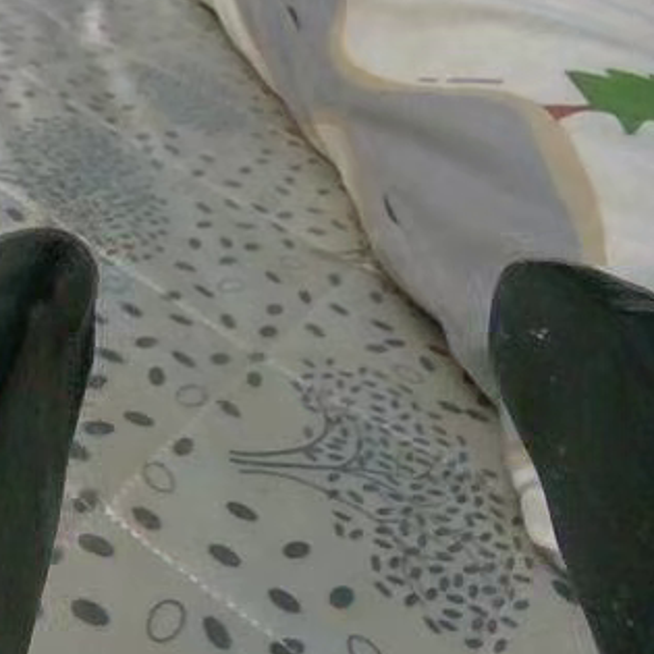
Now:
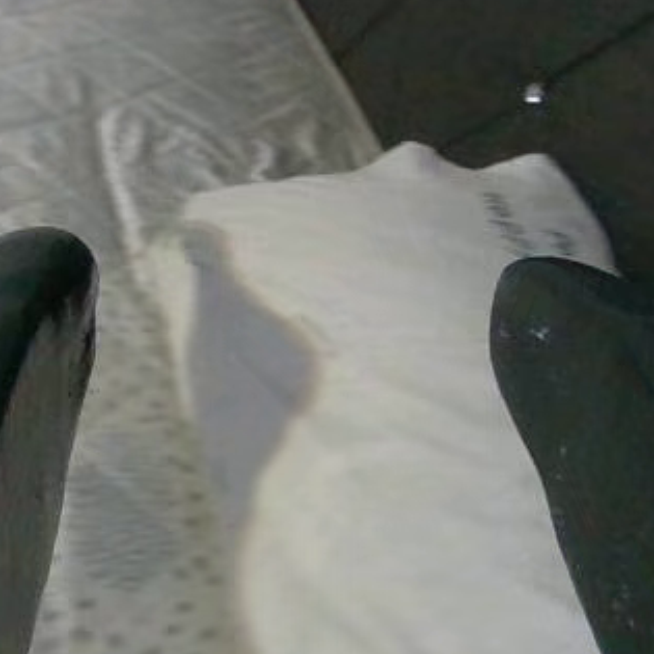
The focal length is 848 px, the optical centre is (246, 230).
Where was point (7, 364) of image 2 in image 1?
on the gripper
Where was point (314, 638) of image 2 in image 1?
[440, 10]
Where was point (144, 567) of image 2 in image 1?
[219, 122]
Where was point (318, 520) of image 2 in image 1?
out of view
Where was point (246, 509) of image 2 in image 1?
out of view
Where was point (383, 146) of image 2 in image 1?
out of view
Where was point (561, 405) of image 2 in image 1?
on the gripper
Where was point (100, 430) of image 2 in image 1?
[148, 47]
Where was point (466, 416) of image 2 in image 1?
out of view
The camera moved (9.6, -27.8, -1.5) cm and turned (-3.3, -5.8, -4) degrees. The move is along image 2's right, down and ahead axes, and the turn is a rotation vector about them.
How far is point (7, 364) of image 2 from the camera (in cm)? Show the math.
In image 1: it moves with the camera, so can't triangulate
Estimated depth ~ 7.3 cm
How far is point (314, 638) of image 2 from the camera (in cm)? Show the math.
In image 1: (440, 10)
Lens distortion: small
Without the rotation = (440, 10) rotated by (3.3, 5.8, 4) degrees = (554, -33)
Disparity in y = -33 - 638 = -671 px
Pixels from centre = -33 - 230 = -263 px
Depth = (focal length * move down - pixels from centre * move ahead) / disparity = (848 * (-27.8) - (-263) * (-1.5)) / (-671) = (-23574.4 - 394.5) / (-671) = -23968.9 / (-671) = 35.7 cm
